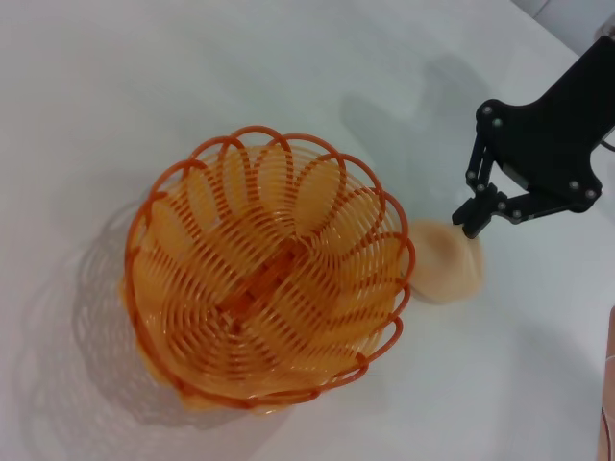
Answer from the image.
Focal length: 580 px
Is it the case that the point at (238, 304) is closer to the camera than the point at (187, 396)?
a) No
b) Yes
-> a)
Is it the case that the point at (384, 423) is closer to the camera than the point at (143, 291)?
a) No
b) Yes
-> a)
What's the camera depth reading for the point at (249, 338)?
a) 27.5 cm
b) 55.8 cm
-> a)
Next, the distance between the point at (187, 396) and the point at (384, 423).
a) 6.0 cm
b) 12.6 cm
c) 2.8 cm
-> b)
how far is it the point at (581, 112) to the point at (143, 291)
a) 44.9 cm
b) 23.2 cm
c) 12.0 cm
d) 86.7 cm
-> b)
